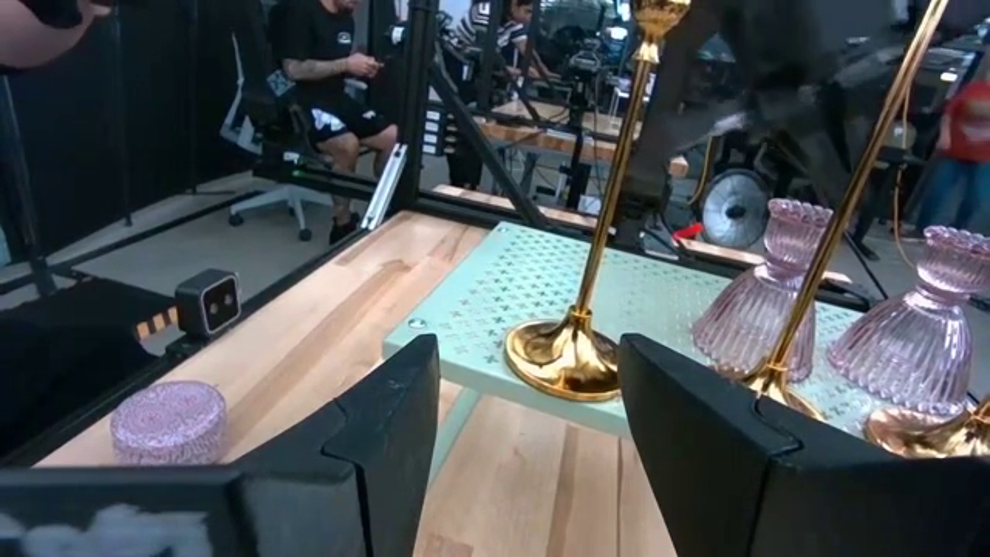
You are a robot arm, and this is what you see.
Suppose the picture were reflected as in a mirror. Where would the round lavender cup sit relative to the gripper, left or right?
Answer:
Right
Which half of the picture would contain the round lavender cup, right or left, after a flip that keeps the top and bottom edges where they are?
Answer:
Right
